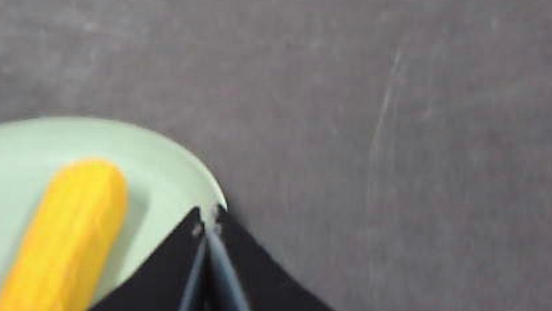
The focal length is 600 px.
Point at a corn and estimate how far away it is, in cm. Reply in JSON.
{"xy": [52, 281], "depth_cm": 25.2}
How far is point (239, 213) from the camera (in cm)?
34.4
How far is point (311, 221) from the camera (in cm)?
33.7
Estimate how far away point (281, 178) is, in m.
0.369
